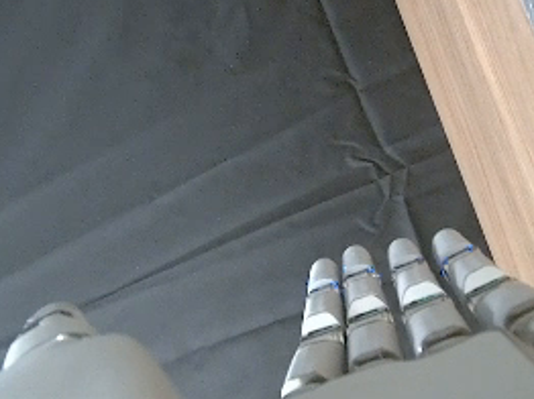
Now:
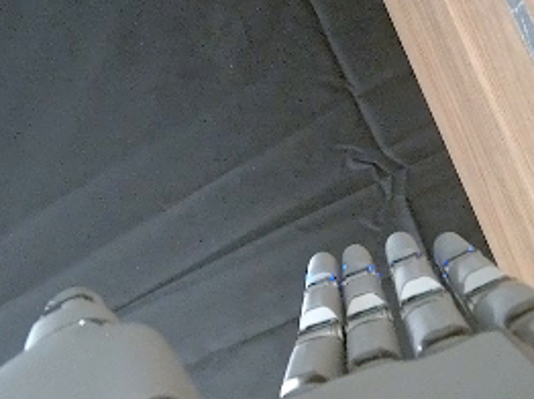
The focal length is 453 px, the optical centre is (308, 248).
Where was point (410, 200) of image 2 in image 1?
[409, 201]
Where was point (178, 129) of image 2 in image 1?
[173, 116]
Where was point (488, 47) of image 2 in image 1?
[492, 32]
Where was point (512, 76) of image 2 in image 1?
[517, 62]
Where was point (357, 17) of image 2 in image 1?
[364, 9]
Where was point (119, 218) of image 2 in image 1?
[108, 205]
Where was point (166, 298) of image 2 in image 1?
[150, 290]
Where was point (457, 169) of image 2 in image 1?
[461, 172]
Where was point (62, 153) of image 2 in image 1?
[55, 136]
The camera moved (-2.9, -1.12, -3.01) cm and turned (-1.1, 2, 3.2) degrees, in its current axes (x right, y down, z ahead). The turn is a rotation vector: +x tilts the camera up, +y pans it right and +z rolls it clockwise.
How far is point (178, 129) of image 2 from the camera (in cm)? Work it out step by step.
In image 1: (173, 116)
Lens distortion: small, but non-square pixels can throw off triangulation
Estimated depth: about 61.5 cm
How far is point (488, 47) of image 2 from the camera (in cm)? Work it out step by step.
In image 1: (492, 32)
Lens distortion: small, but non-square pixels can throw off triangulation
Estimated depth: about 36.7 cm
